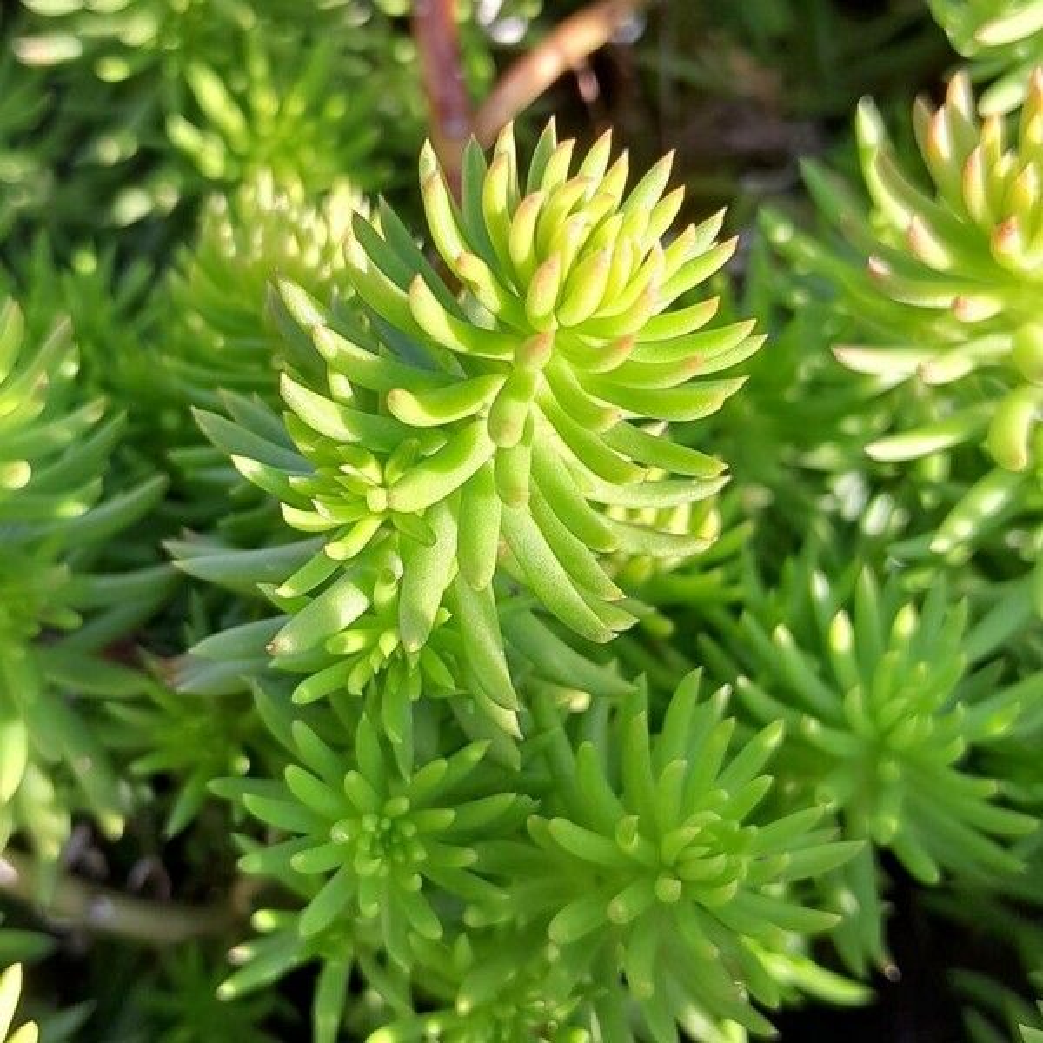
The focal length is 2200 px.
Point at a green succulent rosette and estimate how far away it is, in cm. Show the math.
Location: (499, 404)
Opposite edges: (285, 649), (666, 164)
Span in pixels = √((666 − 285)² + (649 − 164)²) = 617 px
Actual span ≈ 5.0 cm
Distance from the camera = focal length × actual span / span in pixels = 2200 × 5.0 / 617 = 17.8 cm
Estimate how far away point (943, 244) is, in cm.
19.4
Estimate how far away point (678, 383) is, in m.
0.177
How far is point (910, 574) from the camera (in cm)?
21.5
